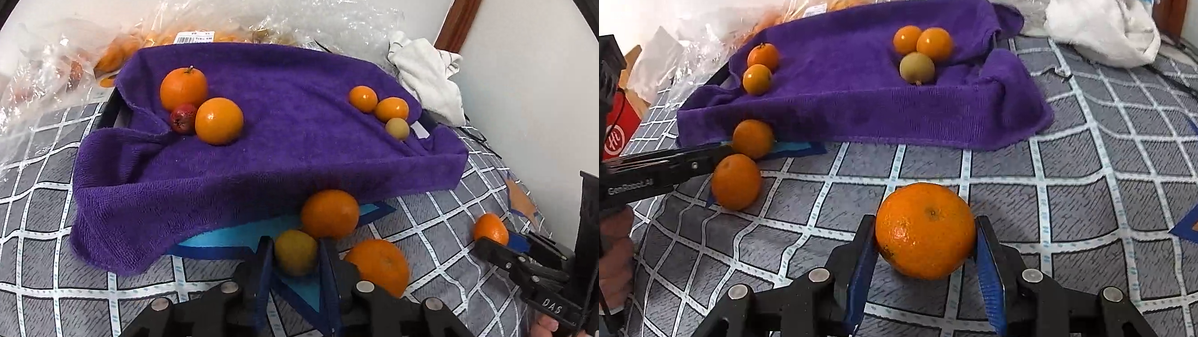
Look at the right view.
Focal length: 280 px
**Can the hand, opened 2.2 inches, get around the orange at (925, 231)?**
yep

